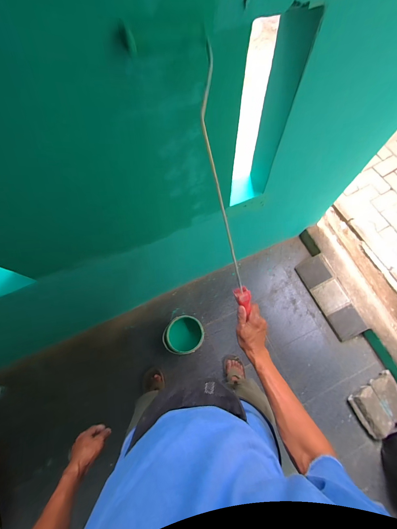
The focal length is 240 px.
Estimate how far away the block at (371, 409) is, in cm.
124.9
